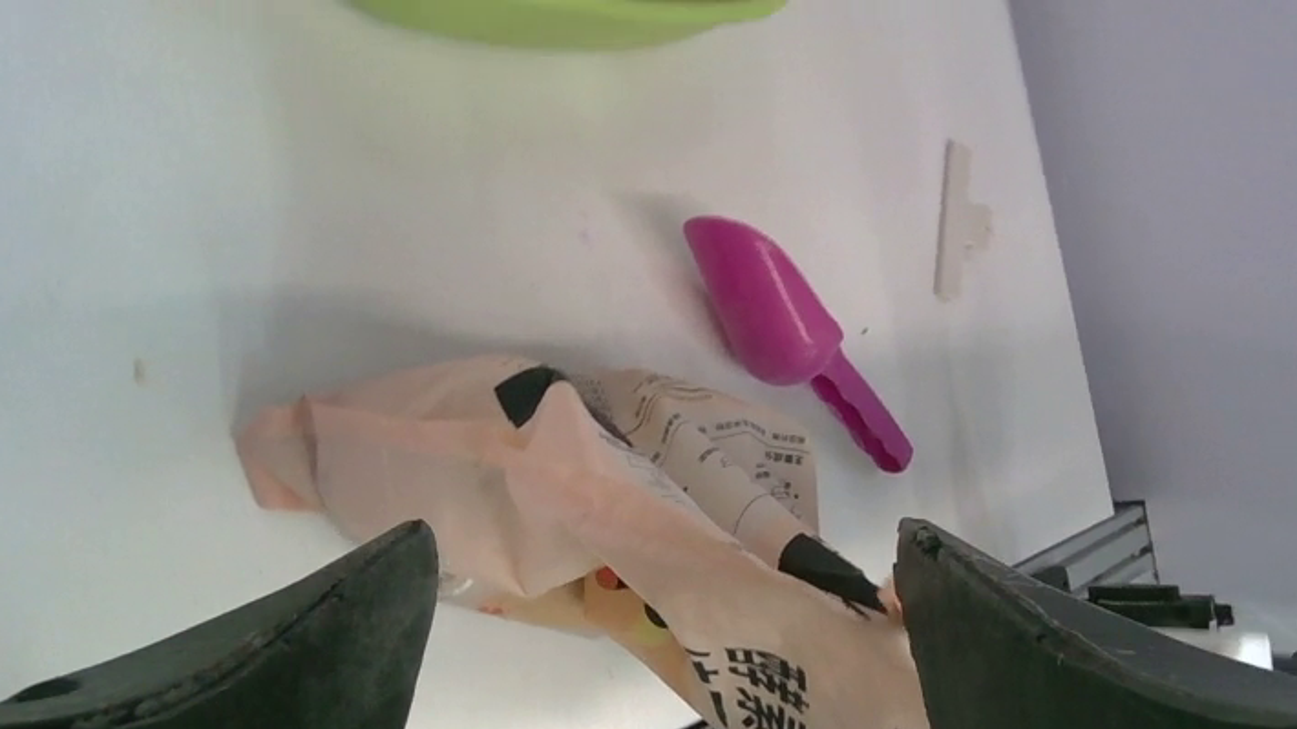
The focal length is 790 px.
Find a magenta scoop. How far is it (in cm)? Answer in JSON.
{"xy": [779, 324], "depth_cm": 41.6}
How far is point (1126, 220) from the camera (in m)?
0.78
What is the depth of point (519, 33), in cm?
36.8
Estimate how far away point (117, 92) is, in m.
0.28
